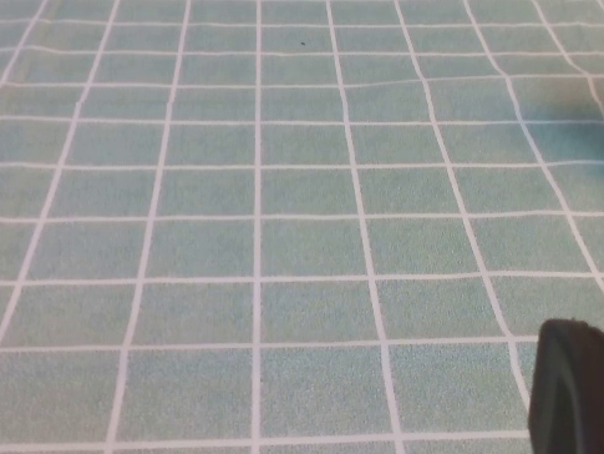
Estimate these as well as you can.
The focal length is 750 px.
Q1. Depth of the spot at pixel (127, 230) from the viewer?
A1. 336 mm

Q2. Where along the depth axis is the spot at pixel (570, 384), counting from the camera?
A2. 88 mm

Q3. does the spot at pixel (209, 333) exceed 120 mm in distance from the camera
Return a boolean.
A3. True

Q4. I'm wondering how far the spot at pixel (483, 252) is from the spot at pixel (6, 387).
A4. 198 mm

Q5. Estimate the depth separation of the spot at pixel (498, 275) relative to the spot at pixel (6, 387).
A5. 48 mm

